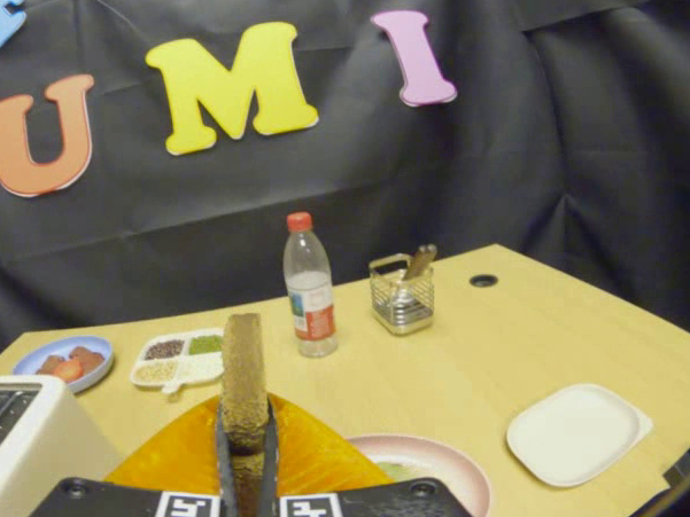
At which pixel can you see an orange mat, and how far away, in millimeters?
[320,460], 95 millimeters

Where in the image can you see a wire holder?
(403, 291)

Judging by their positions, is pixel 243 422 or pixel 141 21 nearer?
pixel 243 422

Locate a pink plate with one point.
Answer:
[446, 471]

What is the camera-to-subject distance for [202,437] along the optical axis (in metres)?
0.10

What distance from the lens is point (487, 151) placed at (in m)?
0.93

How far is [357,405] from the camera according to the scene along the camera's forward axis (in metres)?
0.41

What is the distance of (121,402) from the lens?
1.371ft

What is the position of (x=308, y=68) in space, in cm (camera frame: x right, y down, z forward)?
(-6.5, -51.5, 76.6)

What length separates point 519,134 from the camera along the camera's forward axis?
0.93 meters

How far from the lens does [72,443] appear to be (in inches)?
7.61

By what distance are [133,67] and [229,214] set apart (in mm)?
478

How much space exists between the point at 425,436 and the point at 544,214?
0.93 metres

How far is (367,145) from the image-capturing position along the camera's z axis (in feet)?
2.78

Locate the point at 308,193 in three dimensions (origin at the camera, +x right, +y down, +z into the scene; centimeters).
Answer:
(-8.3, -17.4, 84.7)

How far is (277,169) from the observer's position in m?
0.81

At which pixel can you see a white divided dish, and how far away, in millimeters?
(177, 358), 522 millimeters

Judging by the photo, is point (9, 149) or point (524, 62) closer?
point (9, 149)

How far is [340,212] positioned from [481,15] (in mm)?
816

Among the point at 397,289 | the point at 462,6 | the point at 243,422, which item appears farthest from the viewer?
the point at 462,6

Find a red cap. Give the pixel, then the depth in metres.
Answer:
(301, 222), 0.477 metres

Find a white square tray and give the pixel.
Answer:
(575, 432)

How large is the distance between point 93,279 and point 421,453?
81.4 cm
